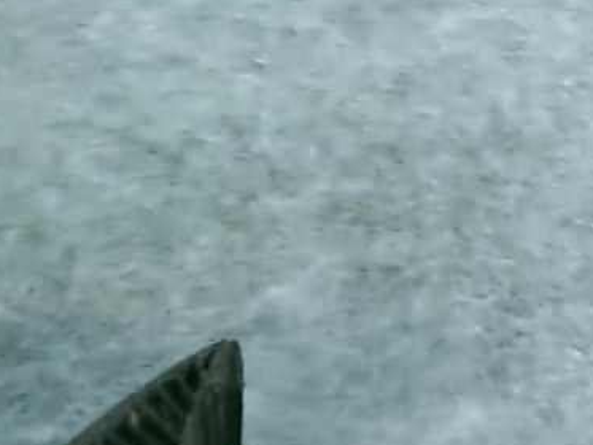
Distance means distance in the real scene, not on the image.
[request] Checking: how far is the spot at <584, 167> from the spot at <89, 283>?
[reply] 11.8 cm.
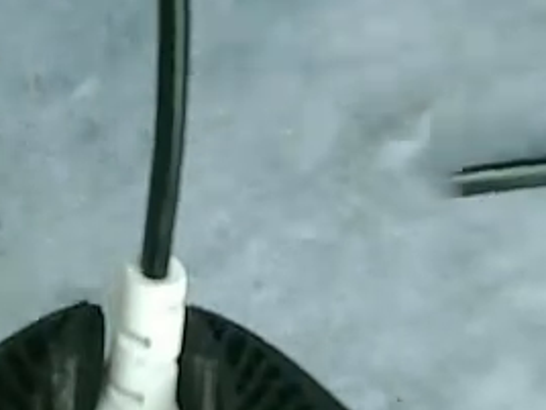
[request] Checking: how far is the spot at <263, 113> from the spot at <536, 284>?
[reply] 6.5 cm.
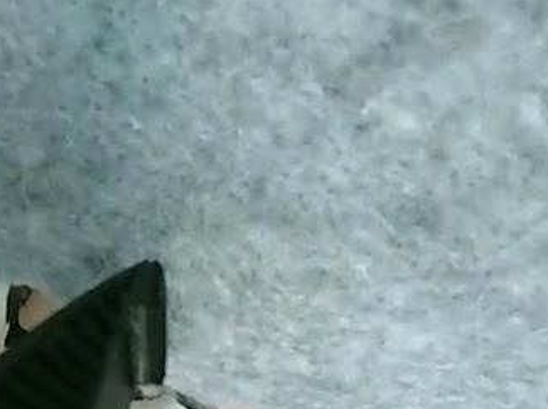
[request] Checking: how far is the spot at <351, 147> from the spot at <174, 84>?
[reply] 3.3 cm.
